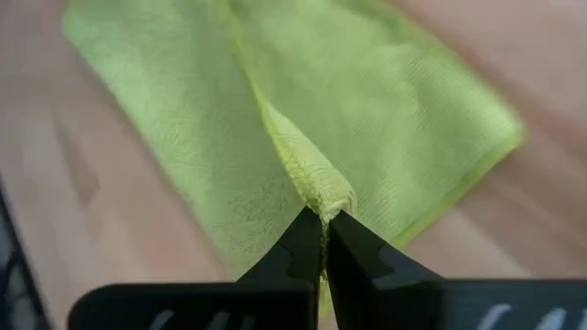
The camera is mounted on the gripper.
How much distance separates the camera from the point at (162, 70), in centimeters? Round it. 23
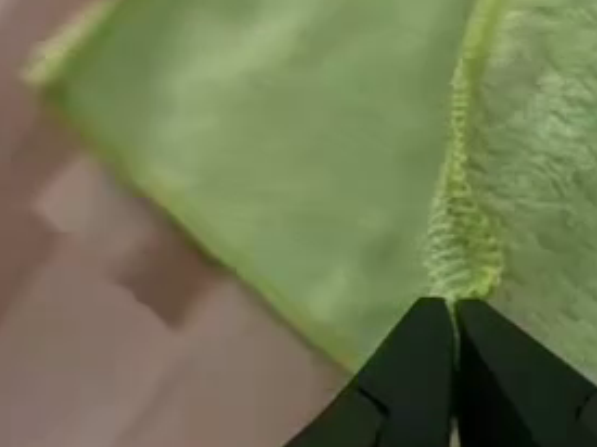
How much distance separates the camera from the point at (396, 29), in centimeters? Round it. 17
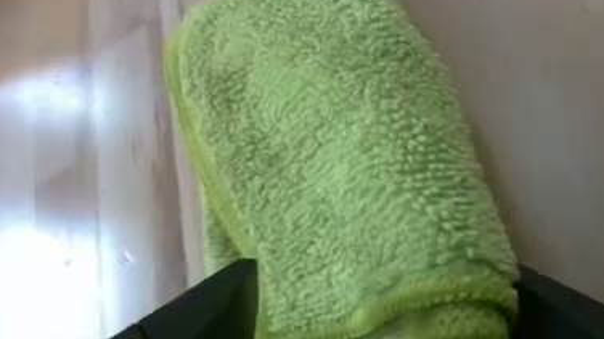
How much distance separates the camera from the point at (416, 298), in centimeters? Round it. 9
